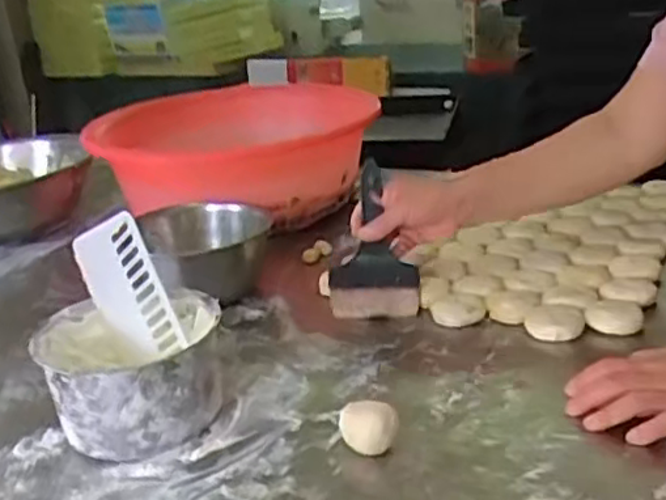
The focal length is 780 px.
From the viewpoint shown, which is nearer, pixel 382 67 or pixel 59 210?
pixel 59 210

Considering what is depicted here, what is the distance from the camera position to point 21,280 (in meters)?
1.029

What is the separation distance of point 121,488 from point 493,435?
29.8 cm

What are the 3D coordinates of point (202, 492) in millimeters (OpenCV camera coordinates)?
(-99, 183, 595)

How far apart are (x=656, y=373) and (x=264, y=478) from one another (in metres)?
0.322

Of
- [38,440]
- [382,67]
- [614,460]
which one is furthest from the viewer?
[382,67]

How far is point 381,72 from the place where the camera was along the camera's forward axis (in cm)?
282.4

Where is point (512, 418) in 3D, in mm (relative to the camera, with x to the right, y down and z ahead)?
(152, 142, 653)

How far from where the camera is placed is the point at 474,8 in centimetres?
268.2

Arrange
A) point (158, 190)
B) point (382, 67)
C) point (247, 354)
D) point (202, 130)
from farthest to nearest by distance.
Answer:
point (382, 67)
point (202, 130)
point (158, 190)
point (247, 354)

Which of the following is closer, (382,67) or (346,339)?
(346,339)

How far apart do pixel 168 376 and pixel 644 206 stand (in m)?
0.664

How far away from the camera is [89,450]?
646 millimetres

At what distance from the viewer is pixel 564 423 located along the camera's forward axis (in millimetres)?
632

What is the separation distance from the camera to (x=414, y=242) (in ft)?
2.922

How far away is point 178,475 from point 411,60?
2.399 m

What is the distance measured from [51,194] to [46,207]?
2.1 cm

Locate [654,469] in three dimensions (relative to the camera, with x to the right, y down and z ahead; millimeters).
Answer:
(237, 161, 562)

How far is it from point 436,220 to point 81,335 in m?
0.383

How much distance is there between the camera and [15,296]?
102.7cm

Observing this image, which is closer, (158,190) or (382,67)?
(158,190)

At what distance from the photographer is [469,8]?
275.6cm

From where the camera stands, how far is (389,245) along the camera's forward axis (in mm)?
889
